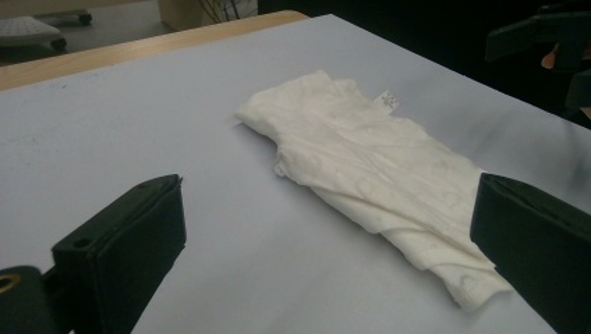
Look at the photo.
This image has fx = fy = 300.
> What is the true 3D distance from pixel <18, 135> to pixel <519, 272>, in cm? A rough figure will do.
35 centimetres
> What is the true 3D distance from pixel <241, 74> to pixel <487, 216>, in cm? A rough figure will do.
34 centimetres
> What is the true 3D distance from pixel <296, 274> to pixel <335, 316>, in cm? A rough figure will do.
3 centimetres
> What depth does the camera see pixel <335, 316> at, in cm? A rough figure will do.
18 centimetres
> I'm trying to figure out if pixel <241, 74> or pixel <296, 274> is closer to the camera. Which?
pixel <296, 274>
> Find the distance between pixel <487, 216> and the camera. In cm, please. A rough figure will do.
8 centimetres
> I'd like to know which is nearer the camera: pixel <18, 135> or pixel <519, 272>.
pixel <519, 272>
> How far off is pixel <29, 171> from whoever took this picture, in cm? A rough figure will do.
23 centimetres
